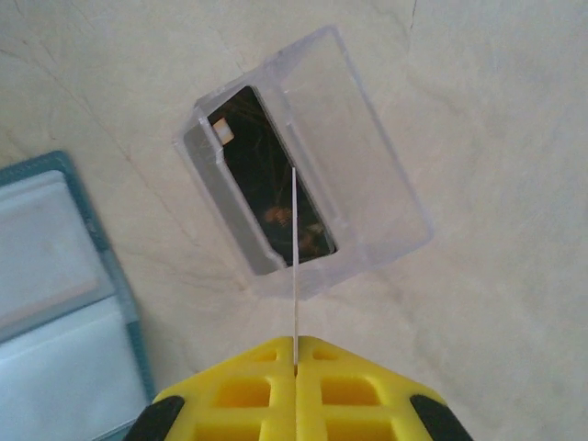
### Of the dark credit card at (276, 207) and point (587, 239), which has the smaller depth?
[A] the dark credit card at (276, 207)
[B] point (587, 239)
[A] the dark credit card at (276, 207)

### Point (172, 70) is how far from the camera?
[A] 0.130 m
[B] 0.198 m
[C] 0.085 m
[B] 0.198 m

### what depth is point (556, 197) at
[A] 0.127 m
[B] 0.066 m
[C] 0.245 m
[C] 0.245 m

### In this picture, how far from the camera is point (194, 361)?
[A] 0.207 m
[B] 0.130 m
[A] 0.207 m

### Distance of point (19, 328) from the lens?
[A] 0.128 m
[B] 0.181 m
[B] 0.181 m

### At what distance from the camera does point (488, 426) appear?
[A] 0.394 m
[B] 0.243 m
[B] 0.243 m

